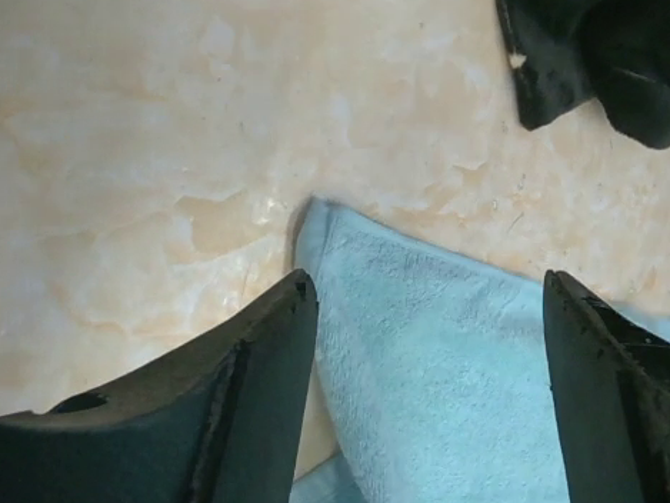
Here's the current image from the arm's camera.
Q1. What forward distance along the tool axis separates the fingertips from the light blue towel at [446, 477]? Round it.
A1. About 4 cm, forward only.

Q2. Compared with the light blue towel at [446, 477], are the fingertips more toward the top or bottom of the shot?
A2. The fingertips are nearer the top of the shot than the light blue towel at [446, 477].

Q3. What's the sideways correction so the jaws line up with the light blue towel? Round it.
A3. Probably 1 cm to the right.

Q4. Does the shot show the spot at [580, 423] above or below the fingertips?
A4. The spot at [580, 423] appears below the fingertips in the shot.

